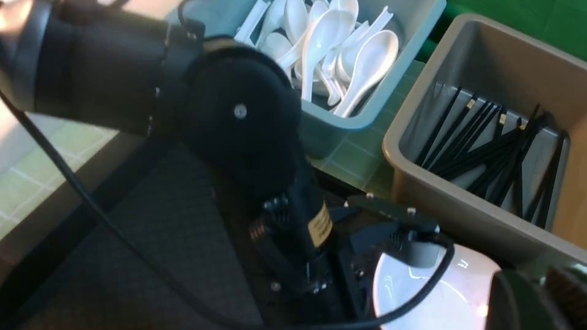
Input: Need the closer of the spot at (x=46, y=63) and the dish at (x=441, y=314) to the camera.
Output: The spot at (x=46, y=63)
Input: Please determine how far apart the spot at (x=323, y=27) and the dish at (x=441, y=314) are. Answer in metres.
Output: 0.353 m
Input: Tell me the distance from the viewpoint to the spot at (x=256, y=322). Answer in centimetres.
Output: 46.7 cm
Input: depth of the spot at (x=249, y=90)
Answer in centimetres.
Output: 26.4 cm
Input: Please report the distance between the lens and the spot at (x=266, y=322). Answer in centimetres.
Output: 32.2 cm
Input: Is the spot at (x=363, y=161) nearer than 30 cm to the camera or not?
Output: No
